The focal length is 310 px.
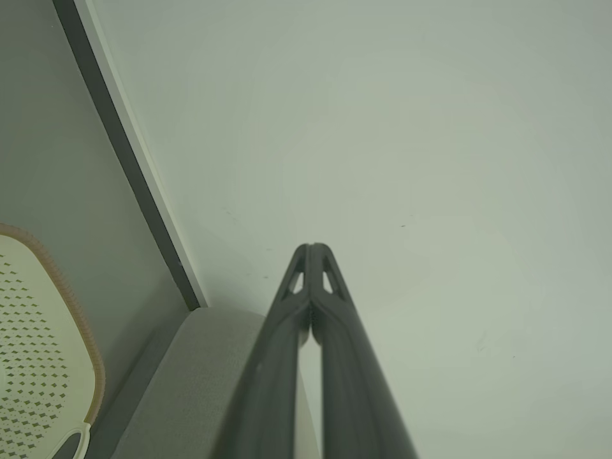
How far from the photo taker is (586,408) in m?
0.963

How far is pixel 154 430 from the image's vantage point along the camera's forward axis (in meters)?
0.498

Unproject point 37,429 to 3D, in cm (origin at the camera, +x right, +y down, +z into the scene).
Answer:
(-35.1, 26.1, 37.3)

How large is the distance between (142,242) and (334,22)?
61.0 centimetres

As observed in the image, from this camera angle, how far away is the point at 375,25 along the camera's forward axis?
505mm

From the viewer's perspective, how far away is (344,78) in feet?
1.801

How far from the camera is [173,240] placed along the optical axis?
739 millimetres

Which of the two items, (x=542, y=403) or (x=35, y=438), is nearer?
(x=35, y=438)

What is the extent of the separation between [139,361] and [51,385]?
0.271m

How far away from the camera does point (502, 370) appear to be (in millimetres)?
909

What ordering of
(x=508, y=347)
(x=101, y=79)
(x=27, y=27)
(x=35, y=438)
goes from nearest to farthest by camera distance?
(x=35, y=438)
(x=27, y=27)
(x=101, y=79)
(x=508, y=347)

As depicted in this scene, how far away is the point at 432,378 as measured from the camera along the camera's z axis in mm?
958

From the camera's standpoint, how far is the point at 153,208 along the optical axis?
0.697 metres

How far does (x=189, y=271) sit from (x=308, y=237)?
1.073 feet

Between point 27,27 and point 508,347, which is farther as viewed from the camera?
point 508,347

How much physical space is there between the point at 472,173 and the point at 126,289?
2.534ft

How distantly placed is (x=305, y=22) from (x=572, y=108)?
487 millimetres

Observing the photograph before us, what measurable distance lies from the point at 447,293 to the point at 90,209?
82.3cm

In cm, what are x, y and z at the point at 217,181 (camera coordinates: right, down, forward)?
(-18.9, -10.3, 66.6)

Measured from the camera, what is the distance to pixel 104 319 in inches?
24.02

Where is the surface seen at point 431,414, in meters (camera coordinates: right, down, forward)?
(0.445, 0.652, 1.037)

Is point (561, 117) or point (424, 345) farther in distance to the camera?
point (424, 345)

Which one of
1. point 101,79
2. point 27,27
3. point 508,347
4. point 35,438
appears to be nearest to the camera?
point 35,438
